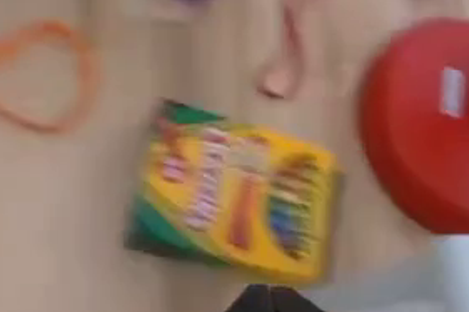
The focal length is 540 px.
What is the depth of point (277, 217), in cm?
27.0
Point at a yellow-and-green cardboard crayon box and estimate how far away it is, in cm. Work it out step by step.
Location: (239, 182)
Endpoints: (142, 172), (331, 216)
Size in the image = √((331 - 142)² + (216 - 172)²) = 194 px
Real size ≈ 9.8 cm
Depth = focal length · real size / size in the image = 540 · 9.8 / 194 = 27.3 cm
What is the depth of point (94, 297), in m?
0.260
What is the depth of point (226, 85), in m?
0.314
